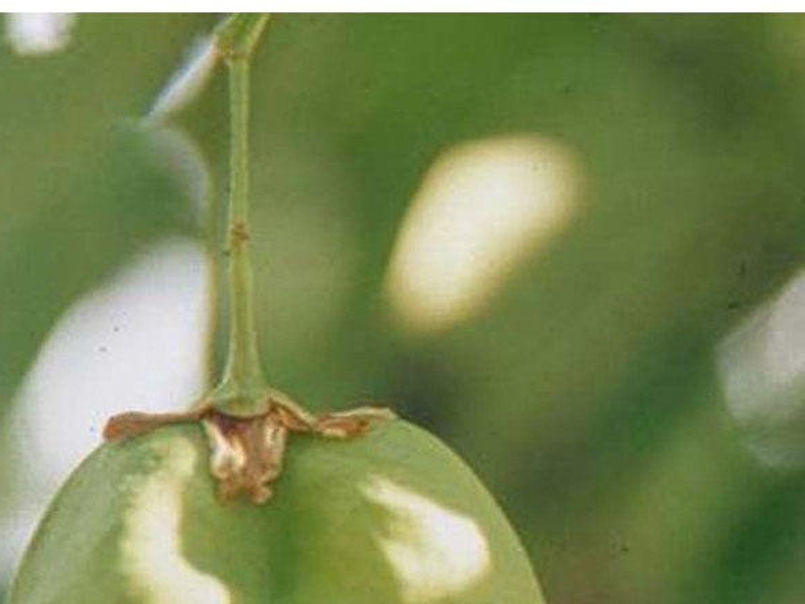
<question>depth of the green stalk located at column 241, row 276
Tell me briefly.</question>
<answer>9.2 inches from the camera.</answer>
<question>Say the depth of the spot at column 796, row 240. Tell me briefly.</question>
<answer>Looks like 11.6 inches.</answer>
<question>Estimate the distance from the camera to the spot at column 620, row 66. Tell me briefly.</question>
<answer>Somewhere near 11.6 inches.</answer>
<question>how far away is the spot at column 72, row 541 from the green stalk located at column 241, row 276
Tell me briefly.</question>
<answer>0.8 inches</answer>
<question>Estimate the camera's range to the spot at column 133, row 316. Tell me briefly.</question>
<answer>I'd say 11.5 inches.</answer>
<question>depth from camera for the spot at column 72, row 541
Tell me briefly.</question>
<answer>About 8.8 inches from the camera.</answer>
